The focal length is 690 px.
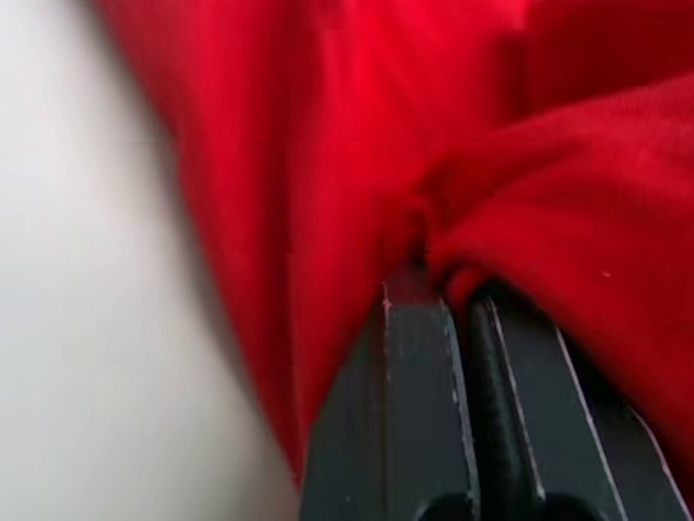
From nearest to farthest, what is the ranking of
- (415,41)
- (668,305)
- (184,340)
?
(668,305) → (184,340) → (415,41)

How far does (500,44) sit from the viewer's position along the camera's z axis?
0.486 ft

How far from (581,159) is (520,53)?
0.245 ft

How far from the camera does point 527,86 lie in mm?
147

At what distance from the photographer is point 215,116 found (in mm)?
96

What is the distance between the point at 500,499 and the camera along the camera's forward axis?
2.39 inches

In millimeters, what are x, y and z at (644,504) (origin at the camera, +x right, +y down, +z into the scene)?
(25, 20, 57)

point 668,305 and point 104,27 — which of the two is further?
point 104,27

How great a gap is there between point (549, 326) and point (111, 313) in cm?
5.7

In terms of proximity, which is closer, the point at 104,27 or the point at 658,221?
the point at 658,221

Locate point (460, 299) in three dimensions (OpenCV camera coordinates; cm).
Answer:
(1.2, 0.4, 7.5)

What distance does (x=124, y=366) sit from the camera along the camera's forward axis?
0.293 ft

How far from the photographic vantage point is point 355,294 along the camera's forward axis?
8.5 centimetres

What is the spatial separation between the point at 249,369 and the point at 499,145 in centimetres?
4.6

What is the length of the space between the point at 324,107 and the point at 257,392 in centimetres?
4.1

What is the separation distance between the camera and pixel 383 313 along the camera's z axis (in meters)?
0.073

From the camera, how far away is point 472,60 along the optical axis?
143mm

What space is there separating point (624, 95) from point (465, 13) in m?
0.058

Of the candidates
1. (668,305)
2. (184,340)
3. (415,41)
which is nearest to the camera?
(668,305)

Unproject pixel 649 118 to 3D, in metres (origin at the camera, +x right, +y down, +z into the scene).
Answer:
(0.041, -0.019, 0.090)

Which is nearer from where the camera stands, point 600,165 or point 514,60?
point 600,165

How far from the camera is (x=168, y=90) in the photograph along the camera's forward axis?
3.92 inches

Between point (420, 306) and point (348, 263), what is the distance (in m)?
0.017
